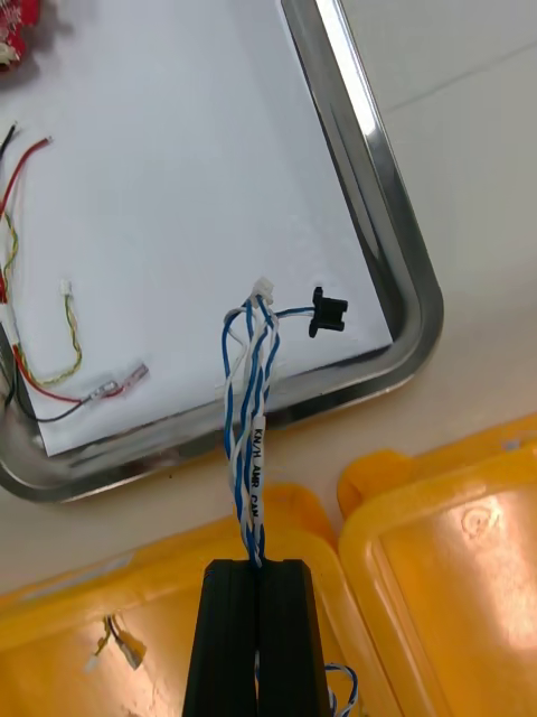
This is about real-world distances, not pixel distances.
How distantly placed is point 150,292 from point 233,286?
4.7 cm

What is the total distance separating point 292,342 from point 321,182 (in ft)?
0.28

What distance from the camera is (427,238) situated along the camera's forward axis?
23.7cm

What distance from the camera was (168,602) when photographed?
27.8 centimetres

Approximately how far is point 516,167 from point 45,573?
36.8cm

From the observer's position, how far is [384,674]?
8.00 inches

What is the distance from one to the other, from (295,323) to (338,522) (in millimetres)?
121

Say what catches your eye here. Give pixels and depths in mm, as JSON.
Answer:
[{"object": "metal tray", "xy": [380, 192], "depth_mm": 210}]

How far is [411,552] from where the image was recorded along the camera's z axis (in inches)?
10.27

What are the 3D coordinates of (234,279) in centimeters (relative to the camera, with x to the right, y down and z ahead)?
(-1.4, -4.3, 24.4)

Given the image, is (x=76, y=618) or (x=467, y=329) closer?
(x=76, y=618)

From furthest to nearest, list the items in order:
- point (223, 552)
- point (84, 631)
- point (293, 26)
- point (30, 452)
point (84, 631)
point (30, 452)
point (293, 26)
point (223, 552)

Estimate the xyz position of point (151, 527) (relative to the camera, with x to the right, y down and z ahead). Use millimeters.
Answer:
(-67, 105, 274)

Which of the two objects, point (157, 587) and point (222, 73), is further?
point (222, 73)

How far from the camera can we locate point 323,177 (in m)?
0.23

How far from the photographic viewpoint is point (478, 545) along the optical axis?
0.843 ft

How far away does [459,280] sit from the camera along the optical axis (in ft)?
0.78

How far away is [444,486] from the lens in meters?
0.19
